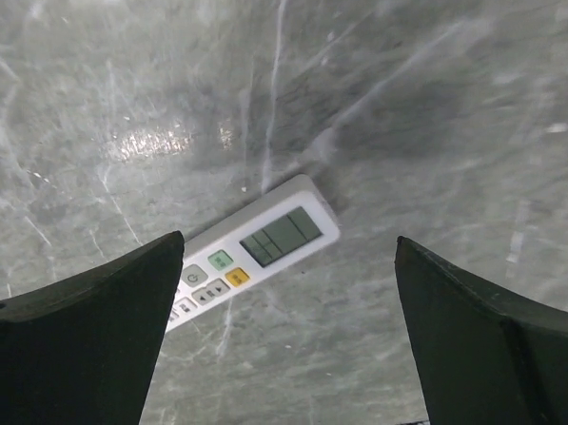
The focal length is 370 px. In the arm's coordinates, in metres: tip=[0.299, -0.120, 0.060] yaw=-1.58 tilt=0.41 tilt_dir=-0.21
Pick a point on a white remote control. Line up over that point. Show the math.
White remote control: at (286, 225)
Where the gripper would land: (285, 203)
Gap right in the picture ≈ 0.000 m
Gap up in the picture ≈ -0.012 m
Picture right, in the arm's axes = (cos(yaw), sin(yaw)) = (cos(-1.58), sin(-1.58)) = (-0.009, -1.000)
Picture up, in the arm's axes = (-sin(yaw), cos(yaw)) = (1.000, -0.009)
Move = gap right × picture right + gap up × picture up = 0.000 × (-0.009, -1.000) + (-0.012) × (1.000, -0.009) = (-0.012, 0.000) m
New position = tip + move = (0.299, -0.120) + (-0.012, 0.000) = (0.287, -0.120) m
Length of the move = √((-0.012)² + 0.000²) = 0.012 m
Lined up before the move (within 0.02 m)? 0.012 < 0.02, so yes
